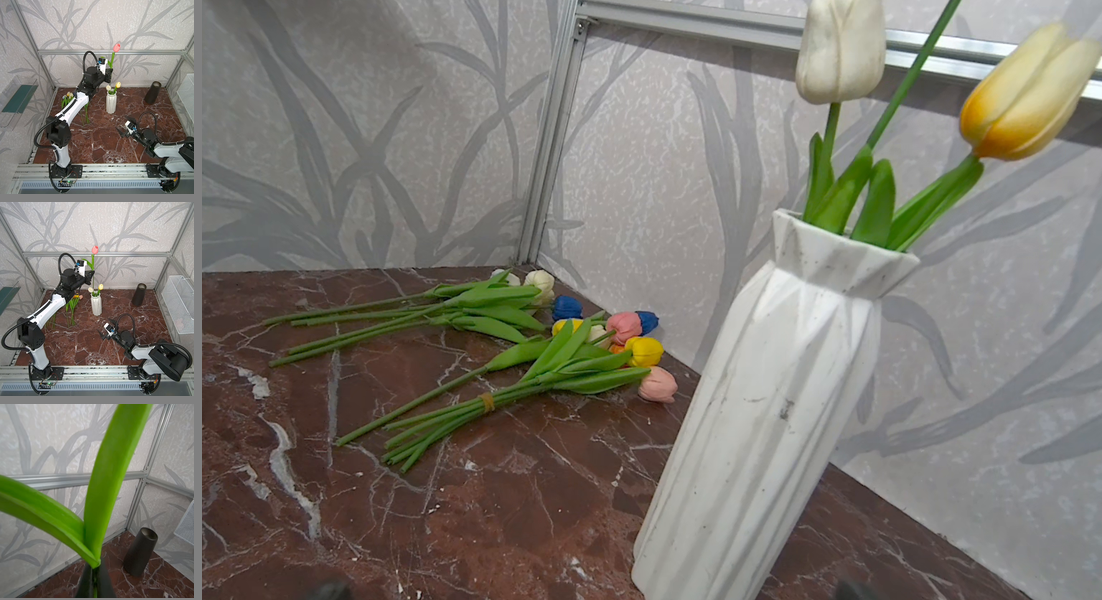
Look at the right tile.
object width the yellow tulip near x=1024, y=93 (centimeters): 3.4
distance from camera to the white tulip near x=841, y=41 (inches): 8.0
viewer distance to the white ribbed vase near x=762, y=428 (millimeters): 250
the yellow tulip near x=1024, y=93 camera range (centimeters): 19.4
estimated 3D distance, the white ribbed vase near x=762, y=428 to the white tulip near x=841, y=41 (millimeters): 169
